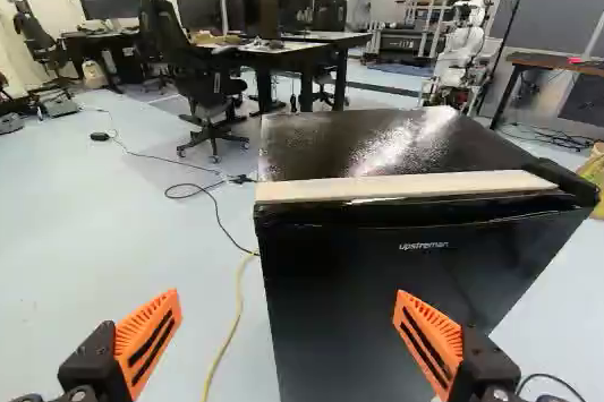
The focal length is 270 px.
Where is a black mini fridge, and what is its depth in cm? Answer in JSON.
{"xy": [461, 248], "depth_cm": 39.6}
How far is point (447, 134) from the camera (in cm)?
53.0
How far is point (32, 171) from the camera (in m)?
2.409
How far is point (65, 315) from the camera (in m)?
1.203
